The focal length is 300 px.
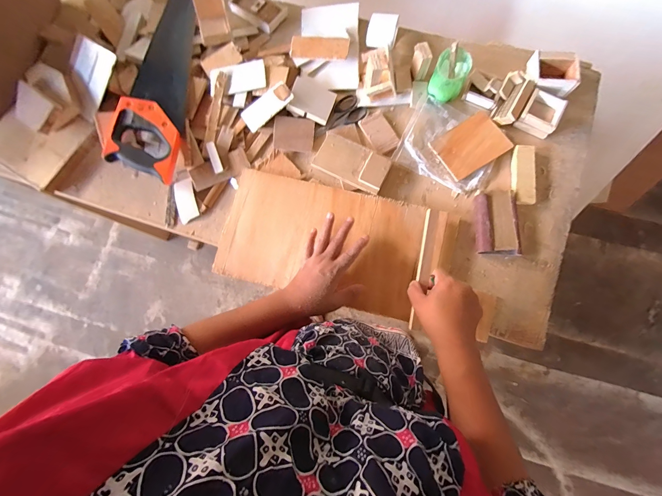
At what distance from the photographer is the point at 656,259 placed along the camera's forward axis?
1.251m

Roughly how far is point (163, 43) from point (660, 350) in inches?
72.90

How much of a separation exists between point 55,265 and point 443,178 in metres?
1.582

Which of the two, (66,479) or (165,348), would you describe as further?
(165,348)

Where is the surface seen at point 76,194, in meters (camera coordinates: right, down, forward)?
(-0.461, -0.097, 0.541)

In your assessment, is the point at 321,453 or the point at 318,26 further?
the point at 318,26

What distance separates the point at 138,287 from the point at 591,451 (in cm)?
187.0

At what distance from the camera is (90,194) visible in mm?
540

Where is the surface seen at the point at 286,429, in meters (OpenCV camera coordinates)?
(-0.033, 0.134, 0.219)

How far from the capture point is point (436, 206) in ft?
1.707

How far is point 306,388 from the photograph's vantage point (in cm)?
26.1

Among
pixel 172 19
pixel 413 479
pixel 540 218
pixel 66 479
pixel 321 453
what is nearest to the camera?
pixel 66 479

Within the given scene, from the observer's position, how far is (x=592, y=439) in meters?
1.082

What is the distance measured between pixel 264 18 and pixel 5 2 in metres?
0.488

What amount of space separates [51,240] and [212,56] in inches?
50.41

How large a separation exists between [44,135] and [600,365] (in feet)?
5.700

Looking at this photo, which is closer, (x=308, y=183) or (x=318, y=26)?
(x=308, y=183)

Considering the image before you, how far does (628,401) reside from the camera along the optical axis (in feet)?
3.595

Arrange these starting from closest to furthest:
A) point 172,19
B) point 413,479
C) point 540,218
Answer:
point 413,479 → point 540,218 → point 172,19

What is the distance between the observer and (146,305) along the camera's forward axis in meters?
1.286

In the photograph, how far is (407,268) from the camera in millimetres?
494

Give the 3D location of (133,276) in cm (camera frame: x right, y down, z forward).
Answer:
(-85.2, 12.3, 128.7)

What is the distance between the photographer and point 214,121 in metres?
0.535
